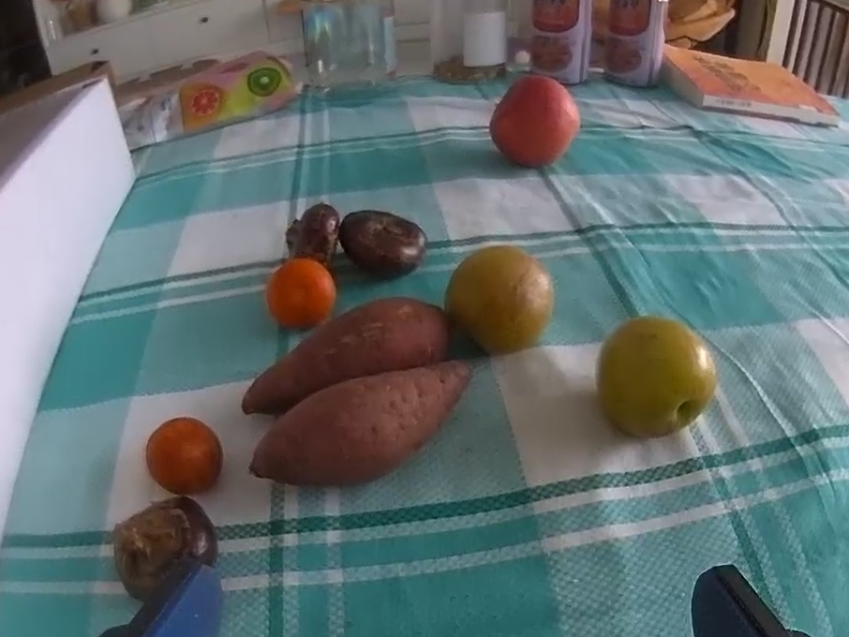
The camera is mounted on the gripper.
Before I do anything, I need to know how wide the dark brown wrinkled fruit at (384, 244) is. Answer in cm. Leave out the unit.
Answer:
4.7
Taking depth into account, what's the distance between the yellow-green fruit at (655, 371) and the dark brown wrinkled fruit at (384, 244), in cm? Leave out the unit.
Answer:
15.7
Now determine: the yellow-green fruit at (655, 371) or the dark brown wrinkled fruit at (384, 244), which is farther from the camera?
Answer:
dark brown wrinkled fruit
